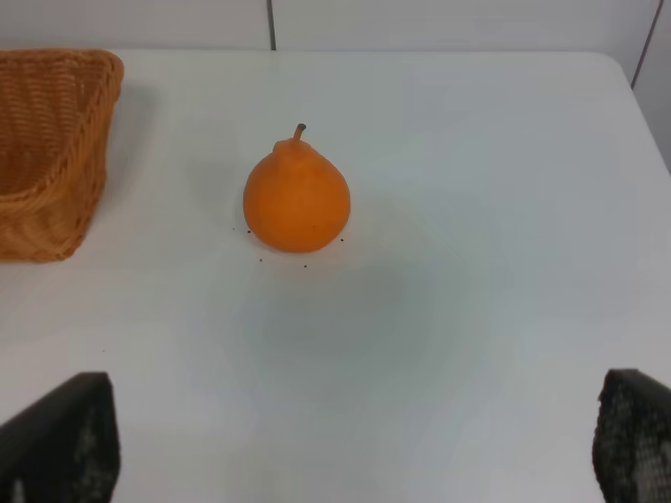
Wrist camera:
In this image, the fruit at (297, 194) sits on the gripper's left.
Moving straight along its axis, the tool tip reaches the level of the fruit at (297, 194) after 33.8 cm.
